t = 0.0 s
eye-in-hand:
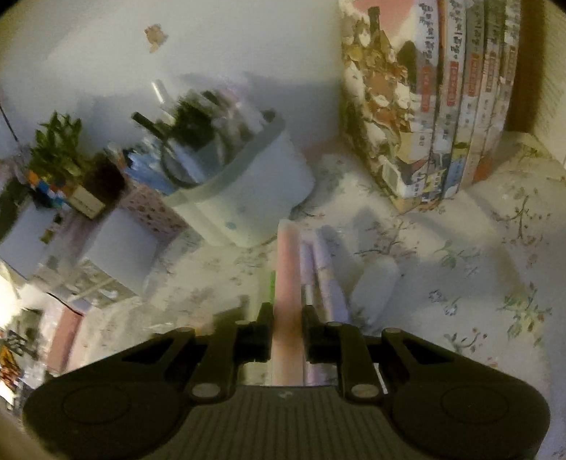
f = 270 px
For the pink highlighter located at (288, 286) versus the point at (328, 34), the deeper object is the point at (328, 34).
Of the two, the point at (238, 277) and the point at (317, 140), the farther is the point at (317, 140).
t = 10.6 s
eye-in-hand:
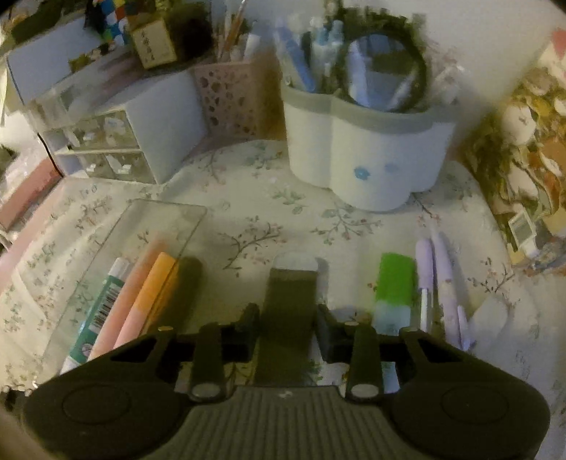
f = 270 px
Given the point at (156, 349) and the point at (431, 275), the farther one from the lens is the point at (431, 275).
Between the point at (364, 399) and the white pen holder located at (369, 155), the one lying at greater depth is the white pen holder located at (369, 155).
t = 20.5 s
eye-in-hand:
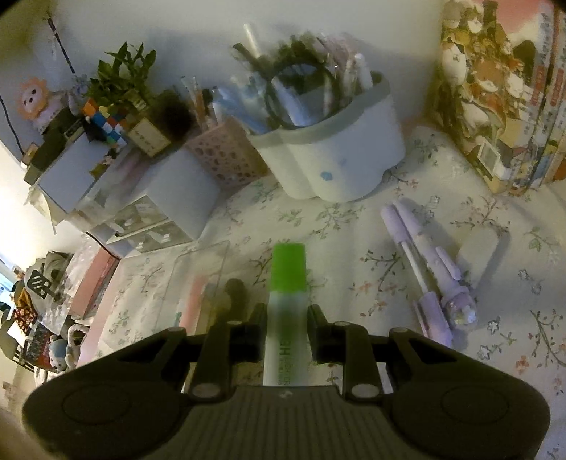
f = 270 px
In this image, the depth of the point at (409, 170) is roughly 24.5 cm.
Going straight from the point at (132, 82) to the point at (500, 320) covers 45.7 cm.
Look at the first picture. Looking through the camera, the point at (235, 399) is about 5.2 cm away.
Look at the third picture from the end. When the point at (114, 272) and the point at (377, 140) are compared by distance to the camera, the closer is the point at (377, 140).
